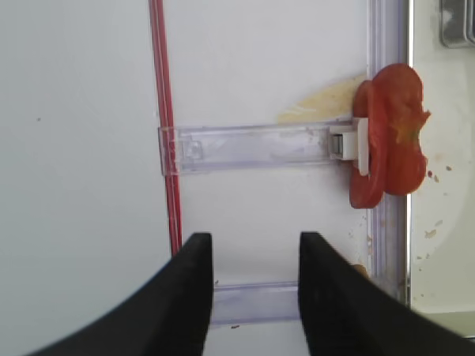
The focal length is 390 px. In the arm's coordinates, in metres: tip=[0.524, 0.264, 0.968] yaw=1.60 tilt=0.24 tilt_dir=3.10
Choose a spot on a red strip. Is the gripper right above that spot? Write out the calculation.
Red strip: at (159, 35)
Going straight down, the gripper lands at: (248, 172)
Offset right in the picture ≈ -0.067 m
Offset up in the picture ≈ 0.106 m
Picture right, in the arm's axes = (cos(yaw), sin(yaw)) = (cos(1.60), sin(1.60)) = (-0.029, 1.000)
Picture up, in the arm's axes = (-sin(yaw), cos(yaw)) = (-1.000, -0.029)
Move = offset right × picture right + offset up × picture up = -0.067 × (-0.029, 1.000) + 0.106 × (-1.000, -0.029) = (-0.104, -0.070) m
Goal = tip + move = (0.524, 0.264) + (-0.104, -0.070) = (0.420, 0.194) m
Distance to move = √((-0.104)² + (-0.070)²) = 0.125 m
Lined up (within 0.02 m)? 0.125 ≥ 0.02, so no
